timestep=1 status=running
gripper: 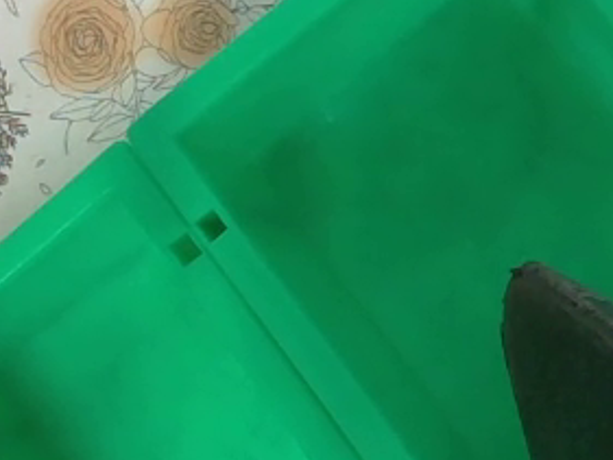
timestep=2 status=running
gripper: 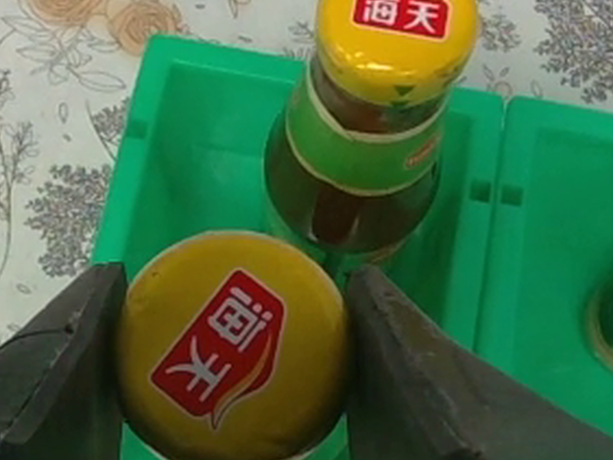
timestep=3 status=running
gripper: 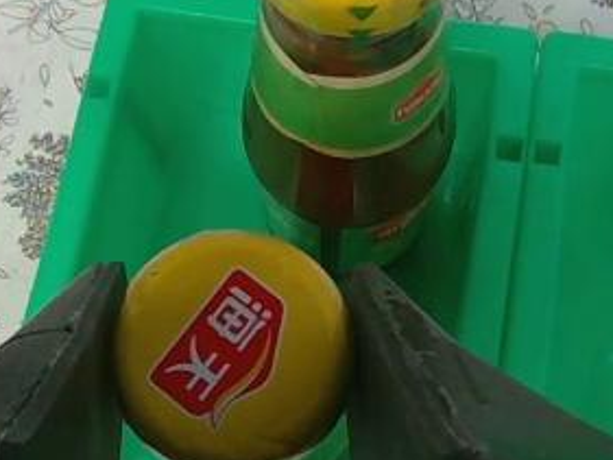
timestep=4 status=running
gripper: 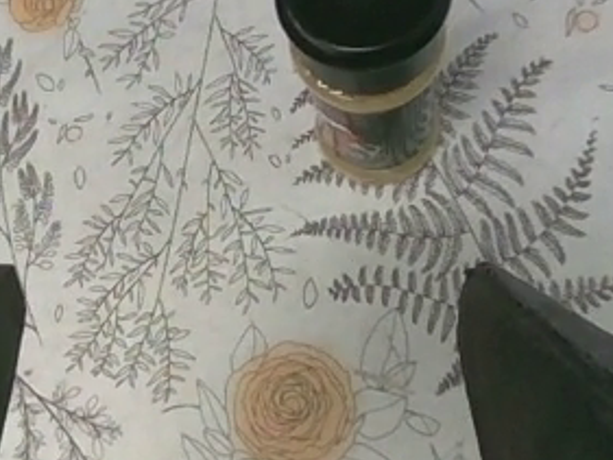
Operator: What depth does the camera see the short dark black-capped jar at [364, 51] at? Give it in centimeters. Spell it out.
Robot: twenty-one centimetres
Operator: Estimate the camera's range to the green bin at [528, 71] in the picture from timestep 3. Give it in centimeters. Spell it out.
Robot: twenty-five centimetres
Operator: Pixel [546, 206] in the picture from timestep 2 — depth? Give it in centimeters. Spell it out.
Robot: thirty-five centimetres
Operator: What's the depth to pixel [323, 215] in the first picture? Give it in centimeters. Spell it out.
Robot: thirty-one centimetres
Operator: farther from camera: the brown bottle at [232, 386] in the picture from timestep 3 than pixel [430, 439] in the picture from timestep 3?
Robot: yes
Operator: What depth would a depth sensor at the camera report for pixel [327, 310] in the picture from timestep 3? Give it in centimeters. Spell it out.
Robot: thirteen centimetres
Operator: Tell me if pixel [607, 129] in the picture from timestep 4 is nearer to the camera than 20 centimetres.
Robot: no
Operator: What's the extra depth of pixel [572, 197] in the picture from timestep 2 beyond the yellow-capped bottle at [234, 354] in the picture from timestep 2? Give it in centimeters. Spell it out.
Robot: twenty-two centimetres
